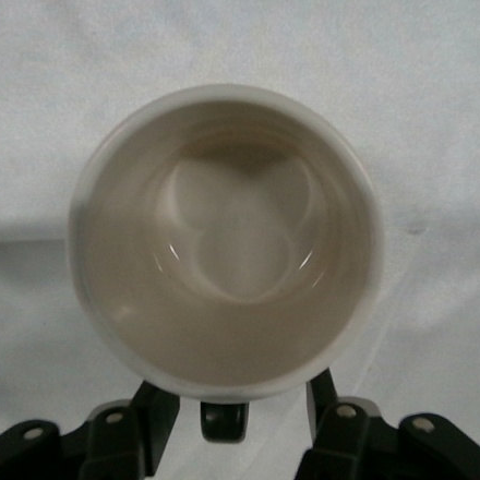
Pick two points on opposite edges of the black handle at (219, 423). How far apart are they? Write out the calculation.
Physical size ~ 1.6 cm
Edges: (201, 423), (247, 423)
Size in pixels = 247 - 201 = 46 px
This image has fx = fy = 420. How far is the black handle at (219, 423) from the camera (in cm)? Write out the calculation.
Depth = focal length * physical size / size in pixels = 420 * 1.6 / 46 = 14.6 cm
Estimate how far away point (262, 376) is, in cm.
12.6
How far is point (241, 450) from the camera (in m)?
0.22
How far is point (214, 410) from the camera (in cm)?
14.3
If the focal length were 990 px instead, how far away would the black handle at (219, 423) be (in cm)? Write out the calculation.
Depth = focal length * physical size / size in pixels = 990 * 1.6 / 46 = 34.4 cm
